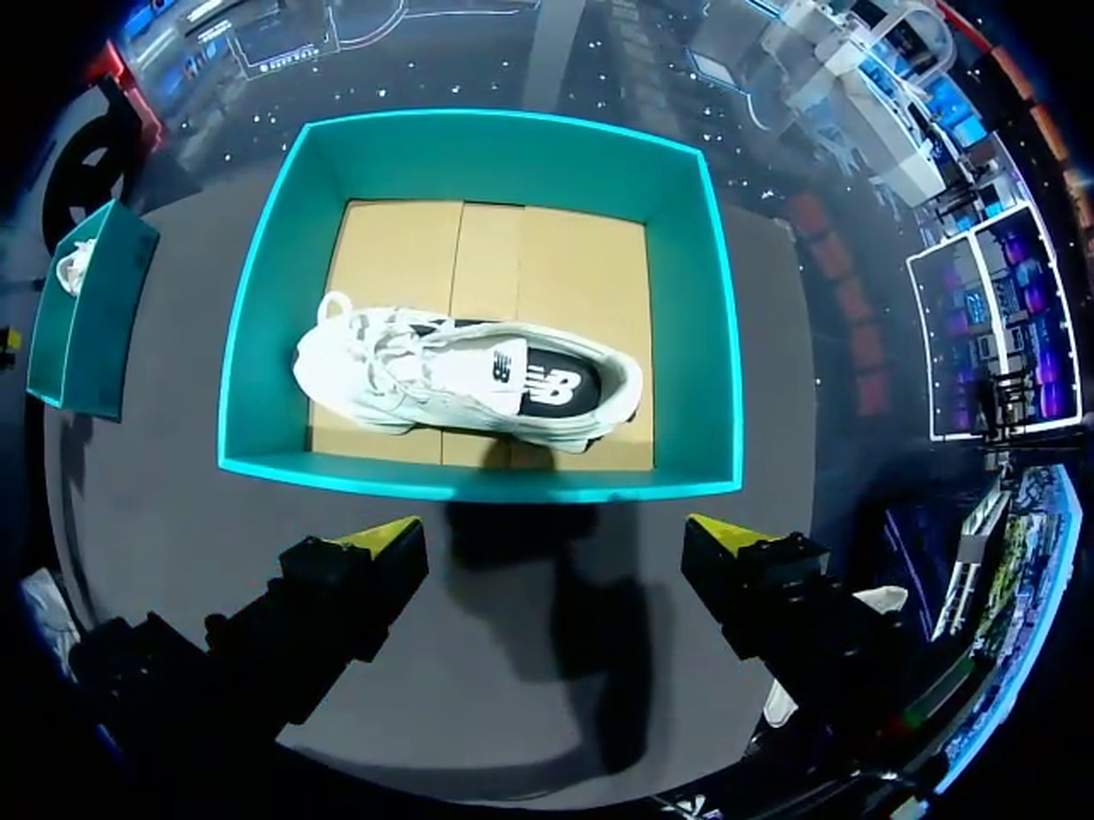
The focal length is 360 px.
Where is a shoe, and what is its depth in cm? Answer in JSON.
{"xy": [462, 385], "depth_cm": 24.3}
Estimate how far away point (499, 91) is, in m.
0.392
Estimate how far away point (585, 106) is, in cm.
41.4
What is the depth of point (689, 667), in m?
0.343
